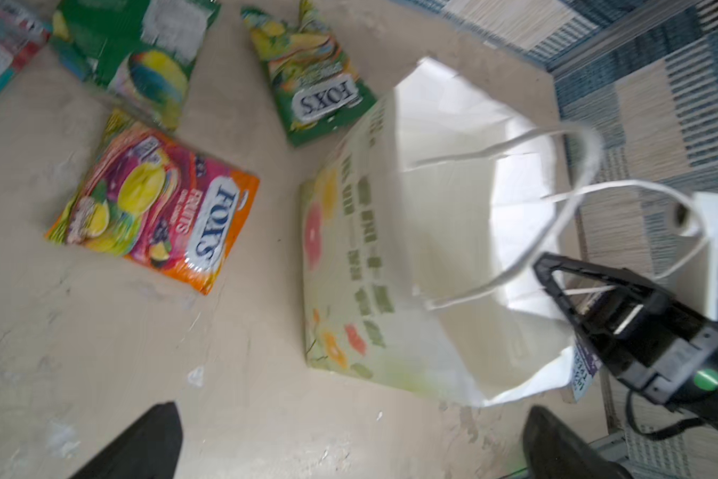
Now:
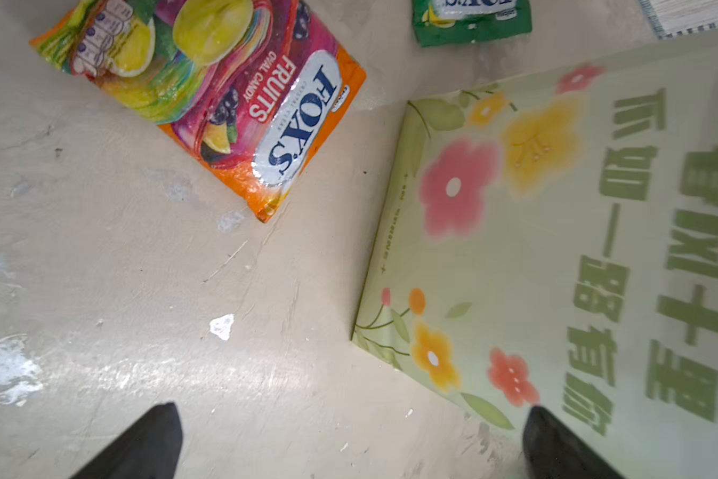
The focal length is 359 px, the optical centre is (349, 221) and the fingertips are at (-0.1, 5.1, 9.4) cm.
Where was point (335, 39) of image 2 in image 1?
[229, 165]
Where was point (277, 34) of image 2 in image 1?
[185, 179]
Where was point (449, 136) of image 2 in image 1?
[309, 202]
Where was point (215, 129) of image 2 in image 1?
[155, 247]
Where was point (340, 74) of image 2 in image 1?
[237, 185]
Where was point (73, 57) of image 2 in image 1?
[67, 235]
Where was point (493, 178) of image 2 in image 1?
[323, 219]
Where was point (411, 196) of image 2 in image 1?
[303, 247]
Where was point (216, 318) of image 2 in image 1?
[190, 371]
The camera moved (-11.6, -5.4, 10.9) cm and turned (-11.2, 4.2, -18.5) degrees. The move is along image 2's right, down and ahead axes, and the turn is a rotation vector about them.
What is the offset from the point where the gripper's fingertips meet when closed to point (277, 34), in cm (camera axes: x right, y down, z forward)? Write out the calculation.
Match in image 1: (185, 179)
Lens distortion: small
With the camera's turn undone = (185, 179) rotated by (11.2, -4.2, 18.5) degrees = (178, 43)
Shift in x = 178 - 277 = -99 px
Pixels from centre = 178 - 349 = -171 px
Depth = (focal length × move right - pixels from centre × move ahead) / shift = (359 × (-11.6) - (-171) × 10.9) / (-99) = (-4164.4 - (-1863.9)) / (-99) = -2300.5 / (-99) = 23.2 cm
Right of the camera ≈ -4.6 cm
Down from the camera ≈ -11.3 cm
Offset = (right, down, depth) - fingertips = (-4.6, -11.3, 23.2) - (-0.1, 5.1, 9.4) = (-4.5, -16.4, 13.8) cm
Between the fingers? no
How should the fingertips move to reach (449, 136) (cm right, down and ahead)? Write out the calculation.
Match in image 1: (309, 202)
Lens distortion: small
With the camera's turn undone = (309, 202) rotated by (11.2, -4.2, 18.5) degrees = (301, 114)
Shift in x = 301 - 449 = -148 px
Pixels from centre = 301 - 349 = -48 px
Depth = (focal length × move right - pixels from centre × move ahead) / shift = (359 × (-11.6) - (-48) × 10.9) / (-148) = (-4164.4 - (-523.2)) / (-148) = -3641.2 / (-148) = 24.6 cm
Right of the camera ≈ 6.8 cm
Down from the camera ≈ -5.5 cm
Offset = (right, down, depth) - fingertips = (6.8, -5.5, 24.6) - (-0.1, 5.1, 9.4) = (6.9, -10.6, 15.2) cm
Between the fingers? no
